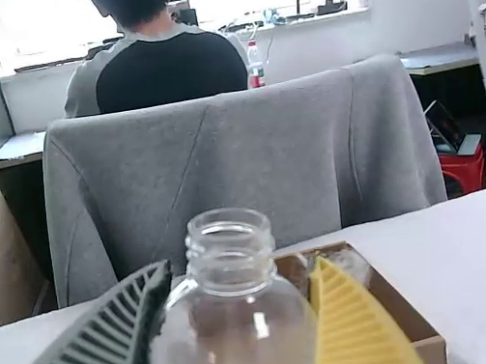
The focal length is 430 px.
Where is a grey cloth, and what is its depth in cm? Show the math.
Location: (328, 151)
Endpoints: (49, 217), (422, 115)
Span in the image = sqrt((422 - 49)**2 + (217 - 115)**2) = 387 px
Physical span ~ 49.6 cm
Depth = focal length * physical span / span in the image = 430 * 49.6 / 387 = 55.1 cm
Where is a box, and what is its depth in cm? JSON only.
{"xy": [408, 313], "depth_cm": 36.1}
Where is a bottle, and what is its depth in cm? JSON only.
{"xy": [234, 344], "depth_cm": 10.3}
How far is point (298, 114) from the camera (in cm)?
53.3
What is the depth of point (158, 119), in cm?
51.2
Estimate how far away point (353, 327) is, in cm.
9.5
